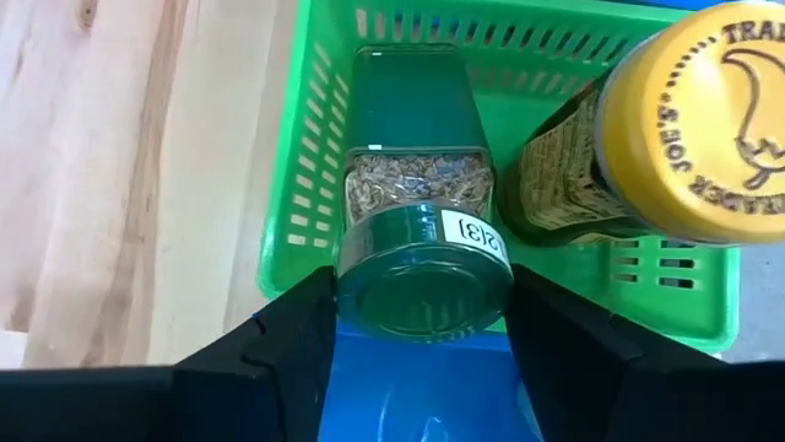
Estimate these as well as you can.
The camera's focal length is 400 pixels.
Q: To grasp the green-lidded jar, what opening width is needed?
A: 4.1 cm.
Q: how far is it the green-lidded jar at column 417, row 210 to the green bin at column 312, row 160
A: 7.1 cm.
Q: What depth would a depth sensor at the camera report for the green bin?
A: 15.0 cm.
